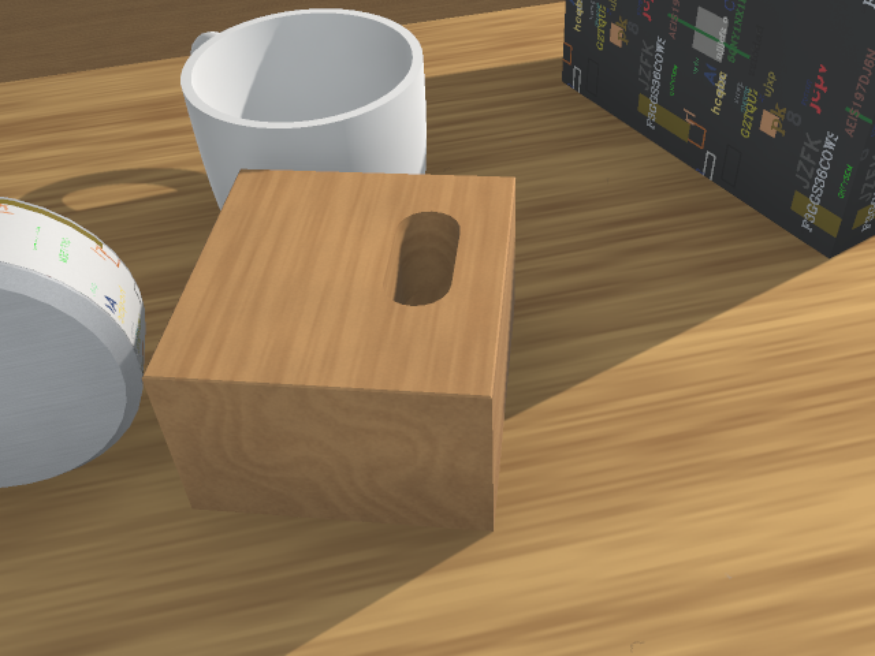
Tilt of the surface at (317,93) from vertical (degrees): 3
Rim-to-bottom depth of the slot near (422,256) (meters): 0.03
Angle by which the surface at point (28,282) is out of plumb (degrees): 34
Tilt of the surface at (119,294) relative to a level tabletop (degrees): 73
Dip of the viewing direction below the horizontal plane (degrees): 44
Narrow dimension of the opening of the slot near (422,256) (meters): 0.02
